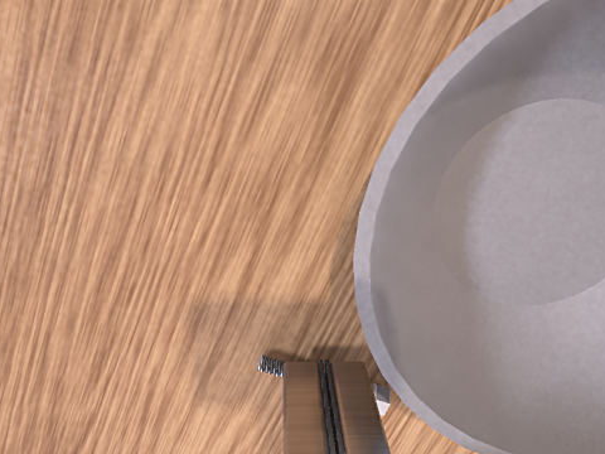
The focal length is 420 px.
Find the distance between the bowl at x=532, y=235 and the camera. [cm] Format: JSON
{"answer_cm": 11.2}
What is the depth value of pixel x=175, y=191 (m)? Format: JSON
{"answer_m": 0.109}
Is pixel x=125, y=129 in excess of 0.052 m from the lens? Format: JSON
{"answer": true}
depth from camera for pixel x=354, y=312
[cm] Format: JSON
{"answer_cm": 12.2}
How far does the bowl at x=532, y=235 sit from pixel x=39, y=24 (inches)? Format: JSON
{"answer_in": 5.2}
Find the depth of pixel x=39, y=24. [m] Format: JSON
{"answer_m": 0.095}
